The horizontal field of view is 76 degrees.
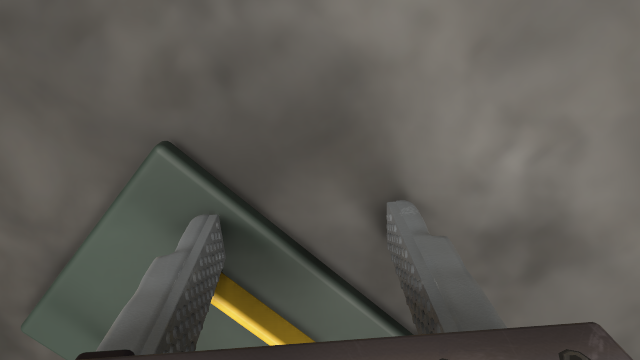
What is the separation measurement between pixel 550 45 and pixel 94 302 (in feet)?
0.67

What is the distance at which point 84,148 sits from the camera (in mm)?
164

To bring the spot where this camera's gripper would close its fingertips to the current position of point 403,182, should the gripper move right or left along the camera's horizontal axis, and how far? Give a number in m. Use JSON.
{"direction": "right", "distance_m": 0.038}

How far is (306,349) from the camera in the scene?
7.2 cm

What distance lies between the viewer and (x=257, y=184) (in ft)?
0.54

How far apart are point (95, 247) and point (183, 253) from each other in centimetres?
6.2

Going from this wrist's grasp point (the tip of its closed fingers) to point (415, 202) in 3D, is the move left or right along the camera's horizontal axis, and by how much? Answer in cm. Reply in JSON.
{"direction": "right", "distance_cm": 4.4}

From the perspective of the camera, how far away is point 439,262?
11.7 cm

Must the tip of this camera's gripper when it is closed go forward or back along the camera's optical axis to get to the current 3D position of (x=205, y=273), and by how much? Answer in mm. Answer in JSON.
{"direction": "back", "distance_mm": 29}

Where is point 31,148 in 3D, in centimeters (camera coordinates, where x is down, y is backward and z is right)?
(-1.3, -16.6, -11.6)

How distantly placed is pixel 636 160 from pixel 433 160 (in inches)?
2.88

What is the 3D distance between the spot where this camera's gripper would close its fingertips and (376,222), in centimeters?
2.9

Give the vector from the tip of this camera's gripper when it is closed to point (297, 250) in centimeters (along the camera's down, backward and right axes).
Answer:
(0.9, -0.3, -0.3)

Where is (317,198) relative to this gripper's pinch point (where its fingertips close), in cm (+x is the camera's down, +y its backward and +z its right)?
(-1.2, -0.2, 0.5)

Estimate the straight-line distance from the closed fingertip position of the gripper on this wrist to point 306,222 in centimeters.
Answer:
0.7

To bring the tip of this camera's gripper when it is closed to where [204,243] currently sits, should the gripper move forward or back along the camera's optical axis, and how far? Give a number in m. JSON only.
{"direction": "back", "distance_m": 0.025}

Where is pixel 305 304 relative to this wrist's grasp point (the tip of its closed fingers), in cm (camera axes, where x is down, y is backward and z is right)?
(3.2, -0.9, 0.0)

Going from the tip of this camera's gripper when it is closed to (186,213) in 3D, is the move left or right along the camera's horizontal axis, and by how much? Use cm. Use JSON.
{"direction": "left", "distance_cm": 4.6}

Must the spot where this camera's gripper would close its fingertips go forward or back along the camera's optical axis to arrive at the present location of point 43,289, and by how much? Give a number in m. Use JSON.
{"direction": "forward", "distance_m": 0.028}

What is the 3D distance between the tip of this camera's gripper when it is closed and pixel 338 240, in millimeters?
17
